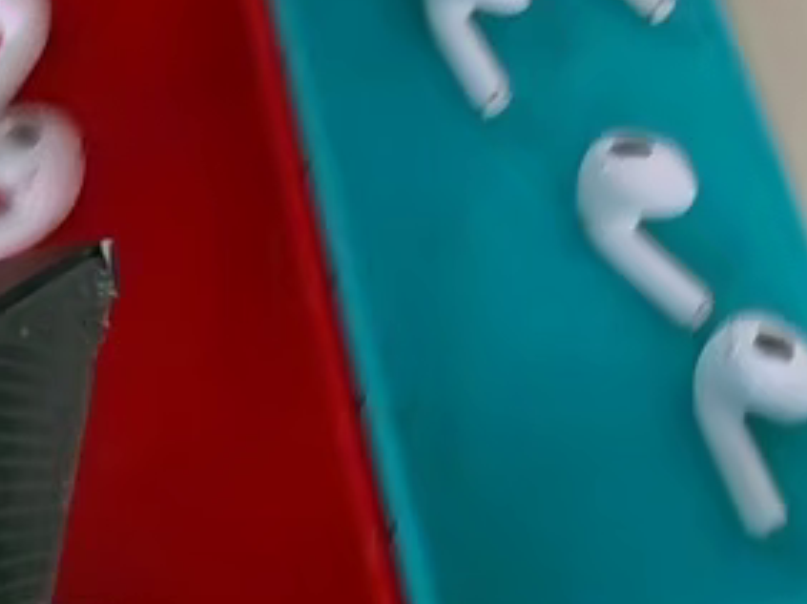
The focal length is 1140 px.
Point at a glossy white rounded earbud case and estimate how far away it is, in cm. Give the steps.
Pixel: (759, 367)
Edges: (758, 313), (758, 533)
Apparent size = 533 − 313 = 220 px
Actual size ≈ 3.3 cm
Depth = focal length × actual size ÷ apparent size = 1140 × 3.3 ÷ 220 = 17.1 cm
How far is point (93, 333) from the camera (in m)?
0.097
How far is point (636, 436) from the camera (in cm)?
17.3
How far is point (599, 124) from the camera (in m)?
0.194
